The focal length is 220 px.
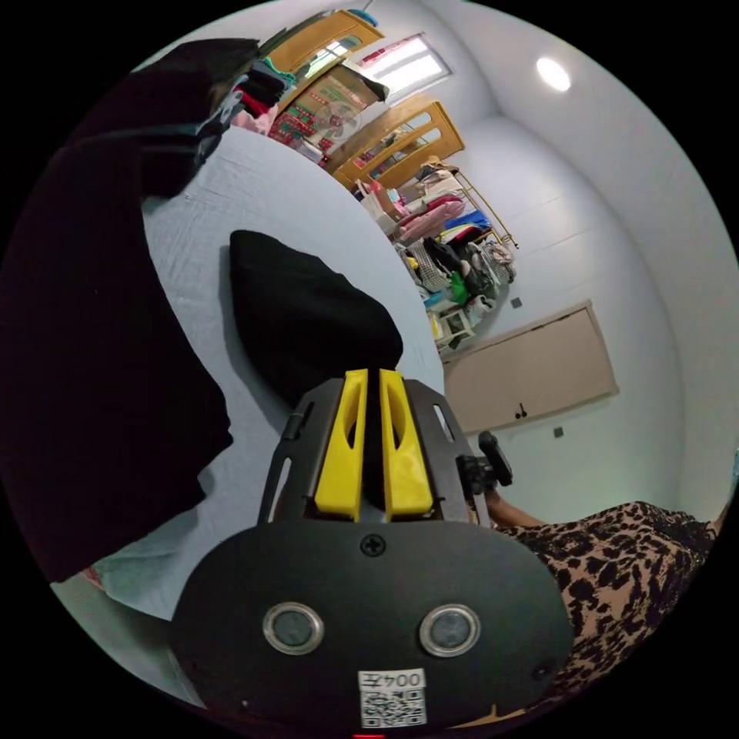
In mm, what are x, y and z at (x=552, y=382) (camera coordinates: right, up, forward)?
(2169, -78, 2091)

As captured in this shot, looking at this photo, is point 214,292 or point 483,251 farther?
point 483,251

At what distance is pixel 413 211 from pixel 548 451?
3.471 metres

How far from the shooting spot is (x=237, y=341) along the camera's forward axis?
288 mm

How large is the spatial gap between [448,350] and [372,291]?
7.629ft

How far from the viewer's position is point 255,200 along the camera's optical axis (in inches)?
14.72

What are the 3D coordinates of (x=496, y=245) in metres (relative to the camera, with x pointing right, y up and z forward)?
(1.370, 1.445, 1.924)

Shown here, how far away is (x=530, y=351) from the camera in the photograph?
7.312 feet

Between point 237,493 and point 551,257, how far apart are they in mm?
3401

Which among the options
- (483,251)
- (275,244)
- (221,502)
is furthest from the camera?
(483,251)

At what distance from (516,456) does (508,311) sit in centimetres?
184.5

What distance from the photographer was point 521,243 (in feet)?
6.974

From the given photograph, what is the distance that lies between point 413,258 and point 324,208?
1.515 m

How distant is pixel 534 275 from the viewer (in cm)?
210.2

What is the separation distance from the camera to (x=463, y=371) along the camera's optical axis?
9.000 feet

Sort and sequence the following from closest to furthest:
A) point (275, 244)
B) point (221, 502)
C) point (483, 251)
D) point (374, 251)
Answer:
point (221, 502) < point (275, 244) < point (374, 251) < point (483, 251)

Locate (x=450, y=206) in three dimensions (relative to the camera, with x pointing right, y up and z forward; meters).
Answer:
(0.949, 2.060, 2.063)

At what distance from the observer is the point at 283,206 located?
44.7cm

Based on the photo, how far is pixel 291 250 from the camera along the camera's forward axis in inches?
15.84

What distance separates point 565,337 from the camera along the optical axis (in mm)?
1961

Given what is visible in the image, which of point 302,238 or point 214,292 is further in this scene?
point 302,238

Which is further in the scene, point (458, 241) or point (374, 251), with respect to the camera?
point (458, 241)

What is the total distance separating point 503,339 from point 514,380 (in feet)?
1.766
